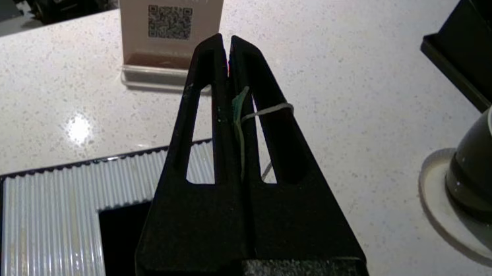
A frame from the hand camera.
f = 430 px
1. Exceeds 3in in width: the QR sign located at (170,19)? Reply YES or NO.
NO.
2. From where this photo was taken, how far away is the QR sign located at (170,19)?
Somewhere near 0.432m.
